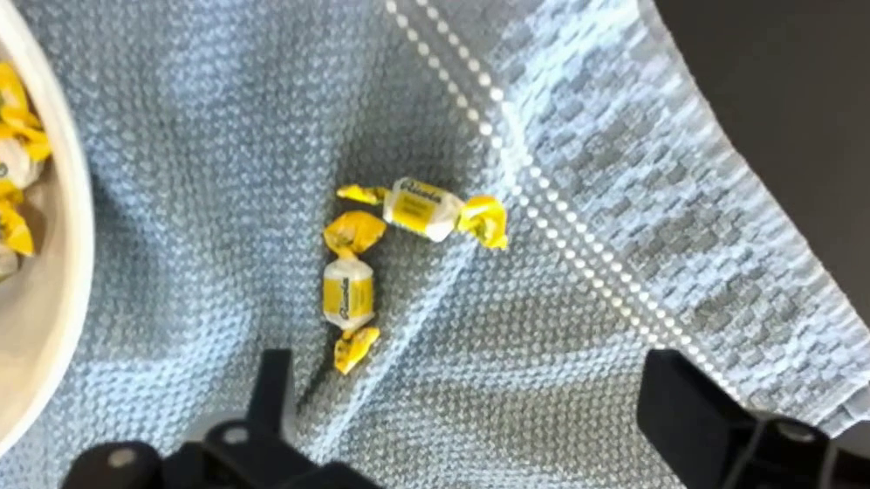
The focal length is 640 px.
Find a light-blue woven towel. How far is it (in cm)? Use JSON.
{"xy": [253, 103], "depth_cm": 20.4}
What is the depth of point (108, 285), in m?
0.21
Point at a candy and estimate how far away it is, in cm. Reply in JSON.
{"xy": [423, 208], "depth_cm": 19.9}
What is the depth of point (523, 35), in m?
0.19
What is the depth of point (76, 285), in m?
0.14
